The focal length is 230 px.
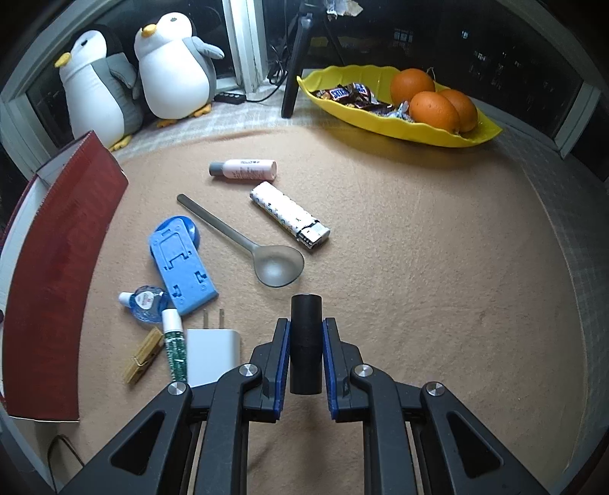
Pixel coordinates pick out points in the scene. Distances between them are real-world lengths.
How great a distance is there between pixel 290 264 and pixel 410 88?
30.8 centimetres

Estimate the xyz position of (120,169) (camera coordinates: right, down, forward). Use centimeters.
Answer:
(-24.4, -12.5, 21.8)

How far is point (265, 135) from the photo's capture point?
0.856 ft

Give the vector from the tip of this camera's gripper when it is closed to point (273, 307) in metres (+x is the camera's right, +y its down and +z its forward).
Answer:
(-0.025, -0.005, 0.041)

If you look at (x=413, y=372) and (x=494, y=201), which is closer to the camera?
(x=413, y=372)

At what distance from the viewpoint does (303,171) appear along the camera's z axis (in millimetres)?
229

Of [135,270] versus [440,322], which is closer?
[440,322]

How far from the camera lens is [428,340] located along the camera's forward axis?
155mm

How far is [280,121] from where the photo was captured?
0.275m

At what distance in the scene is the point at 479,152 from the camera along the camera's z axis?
0.258 m

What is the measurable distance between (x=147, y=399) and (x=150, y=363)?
32 millimetres

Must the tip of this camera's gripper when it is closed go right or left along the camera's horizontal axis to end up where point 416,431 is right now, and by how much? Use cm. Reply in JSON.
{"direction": "right", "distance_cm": 3.6}

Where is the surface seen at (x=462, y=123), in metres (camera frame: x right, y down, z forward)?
(0.216, -0.195, 0.226)

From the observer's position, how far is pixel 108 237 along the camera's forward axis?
0.204 m

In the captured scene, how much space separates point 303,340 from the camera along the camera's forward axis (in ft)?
0.361

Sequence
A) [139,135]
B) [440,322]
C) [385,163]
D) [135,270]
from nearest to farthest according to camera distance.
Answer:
[440,322] → [135,270] → [385,163] → [139,135]

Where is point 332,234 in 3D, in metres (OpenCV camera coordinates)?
(0.023, -0.025, 0.196)

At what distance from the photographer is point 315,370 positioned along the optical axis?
10.8 cm

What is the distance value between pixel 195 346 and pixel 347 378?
0.107 m

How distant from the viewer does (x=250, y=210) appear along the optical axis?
209mm

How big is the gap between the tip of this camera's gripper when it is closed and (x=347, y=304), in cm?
5.1

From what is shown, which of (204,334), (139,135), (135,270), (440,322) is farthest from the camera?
(139,135)

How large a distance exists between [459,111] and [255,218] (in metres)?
0.304

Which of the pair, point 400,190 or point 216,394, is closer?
point 216,394

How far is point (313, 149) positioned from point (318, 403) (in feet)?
0.816

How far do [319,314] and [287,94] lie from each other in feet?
0.966

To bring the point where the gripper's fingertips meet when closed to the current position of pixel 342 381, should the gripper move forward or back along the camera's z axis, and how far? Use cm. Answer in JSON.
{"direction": "back", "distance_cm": 5.6}
